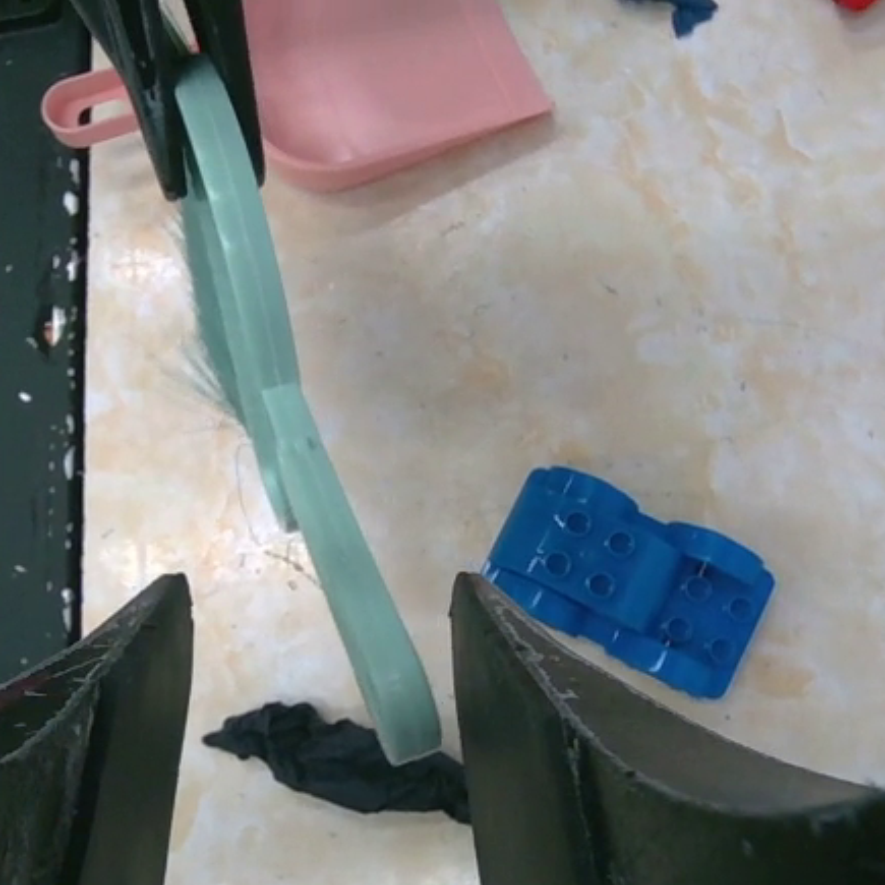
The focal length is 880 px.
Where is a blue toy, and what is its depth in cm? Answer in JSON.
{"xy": [645, 586], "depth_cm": 30.6}
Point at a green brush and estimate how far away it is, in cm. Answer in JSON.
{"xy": [245, 359], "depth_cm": 17.6}
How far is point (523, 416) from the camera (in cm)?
35.8
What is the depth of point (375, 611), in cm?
14.5
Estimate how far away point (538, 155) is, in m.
0.376
